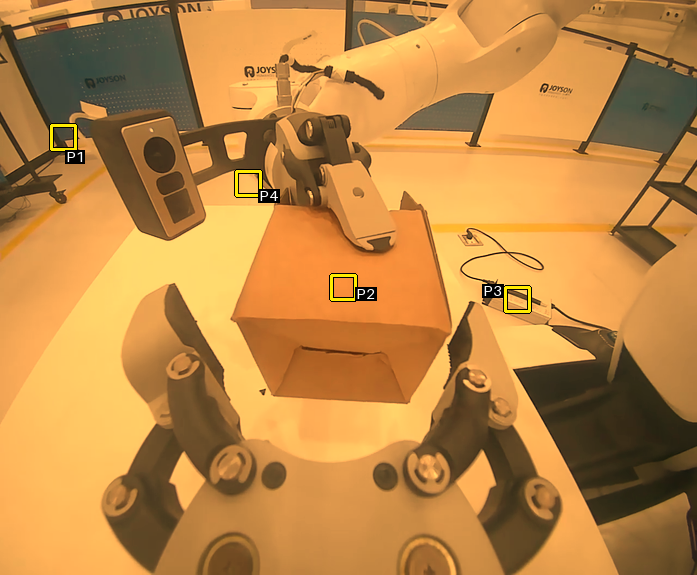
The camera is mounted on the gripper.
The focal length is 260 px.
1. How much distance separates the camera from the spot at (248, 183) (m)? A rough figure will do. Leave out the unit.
2.0
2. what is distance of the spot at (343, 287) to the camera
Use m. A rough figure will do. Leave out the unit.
0.1
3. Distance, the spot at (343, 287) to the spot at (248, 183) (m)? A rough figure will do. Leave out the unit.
2.2
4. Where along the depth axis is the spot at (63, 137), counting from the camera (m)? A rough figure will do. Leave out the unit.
2.4
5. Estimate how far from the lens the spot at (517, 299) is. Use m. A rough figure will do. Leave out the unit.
1.2
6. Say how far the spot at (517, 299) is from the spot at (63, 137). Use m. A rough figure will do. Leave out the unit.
4.2
